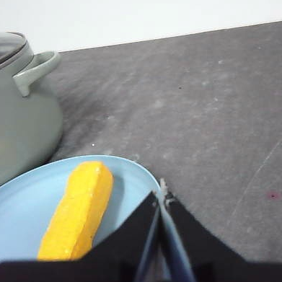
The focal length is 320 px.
Question: Next, the distance between the plate at 4,231 and pixel 273,242. In cm, please.
Answer: 24.3 cm

Question: Next, the distance between the corn at 79,212 and pixel 64,232. In cm, please.
Answer: 2.1 cm

Question: Next, the distance between pixel 240,74 and pixel 270,89. In cm, please.
Answer: 7.7 cm

Question: Next, the distance between pixel 110,133 and pixel 194,198. In cm, please.
Answer: 18.2 cm

Question: From this vantage point, how far off is pixel 270,89? In cm, please.
Answer: 43.7 cm

Question: What's the range from the camera to the corn at 79,212? In cm, please.
Answer: 27.0 cm

